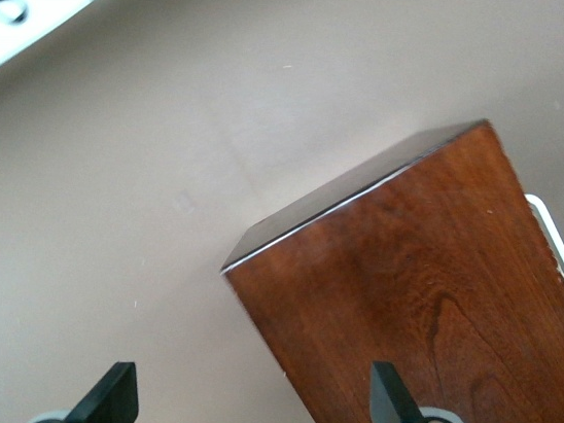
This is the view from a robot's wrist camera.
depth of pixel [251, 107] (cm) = 53.6
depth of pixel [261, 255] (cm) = 34.6
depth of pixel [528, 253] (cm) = 33.8
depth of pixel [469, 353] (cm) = 35.0
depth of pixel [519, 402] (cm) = 35.5
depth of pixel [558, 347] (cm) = 34.7
